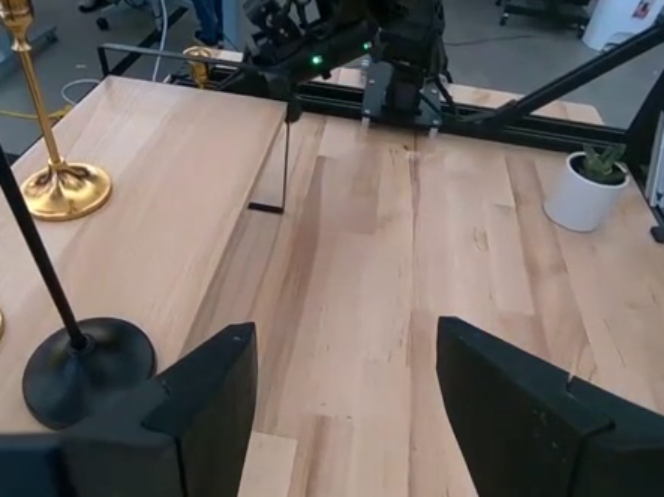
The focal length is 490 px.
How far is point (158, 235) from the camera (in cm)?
35.3
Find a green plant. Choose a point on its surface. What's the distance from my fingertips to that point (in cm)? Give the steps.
Where the fingertips would meet: at (351, 342), depth ≈ 11.0 cm
Green plant: at (600, 168), depth ≈ 59.9 cm
Ahead = object depth - fingertip depth = 59.9 - 11.0 = 48.9 cm
Right of the fingertips ≈ 35.5 cm
Down from the fingertips ≈ -13.0 cm
Straight-line distance = sqrt(ahead^2 + right^2 + down^2) = sqrt(48.9^2 + 35.5^2 + (-13.0)^2) = 61.8 cm
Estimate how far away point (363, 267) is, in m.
0.554
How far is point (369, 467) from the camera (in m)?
0.395
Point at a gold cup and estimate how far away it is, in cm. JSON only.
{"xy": [68, 190], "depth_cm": 36.4}
